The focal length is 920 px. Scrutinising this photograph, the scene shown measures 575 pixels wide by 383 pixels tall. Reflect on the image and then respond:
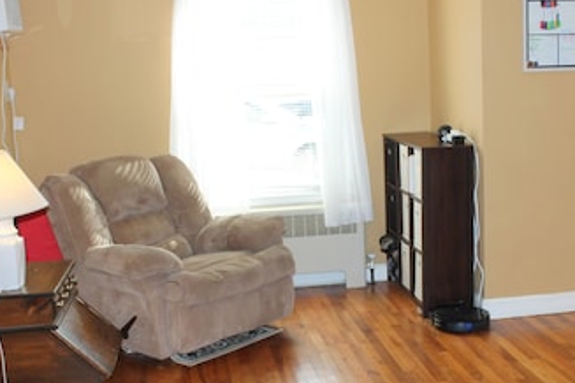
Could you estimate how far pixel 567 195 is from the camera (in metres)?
5.08

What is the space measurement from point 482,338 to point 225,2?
2532 millimetres

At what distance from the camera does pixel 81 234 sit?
458cm

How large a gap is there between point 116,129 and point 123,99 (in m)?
0.19

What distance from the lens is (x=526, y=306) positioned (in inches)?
201

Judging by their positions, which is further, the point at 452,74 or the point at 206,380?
the point at 452,74

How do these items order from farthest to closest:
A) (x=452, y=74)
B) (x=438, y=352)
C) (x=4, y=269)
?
(x=452, y=74) > (x=438, y=352) > (x=4, y=269)

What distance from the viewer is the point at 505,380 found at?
4107 millimetres

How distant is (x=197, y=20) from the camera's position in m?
5.62

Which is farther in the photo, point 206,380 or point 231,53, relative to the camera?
point 231,53

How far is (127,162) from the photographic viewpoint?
5.17 metres

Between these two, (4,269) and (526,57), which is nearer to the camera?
(4,269)

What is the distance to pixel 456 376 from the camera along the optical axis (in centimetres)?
419

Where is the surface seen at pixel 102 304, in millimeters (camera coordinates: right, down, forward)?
(-907, 559, 4534)

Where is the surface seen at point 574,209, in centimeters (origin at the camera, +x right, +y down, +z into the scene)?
(160, 10, 510)

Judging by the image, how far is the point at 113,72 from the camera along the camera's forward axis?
18.8 feet

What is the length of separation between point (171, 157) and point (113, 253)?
44.9 inches

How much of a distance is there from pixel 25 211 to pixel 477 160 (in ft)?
8.13

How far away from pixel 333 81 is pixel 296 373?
81.8 inches

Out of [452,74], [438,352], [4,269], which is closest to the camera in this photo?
[4,269]

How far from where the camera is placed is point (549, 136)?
5.02 meters

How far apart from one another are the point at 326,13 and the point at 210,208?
1.39 meters

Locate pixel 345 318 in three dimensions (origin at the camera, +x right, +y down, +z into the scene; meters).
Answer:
(0.33, 0.73, 5.25)
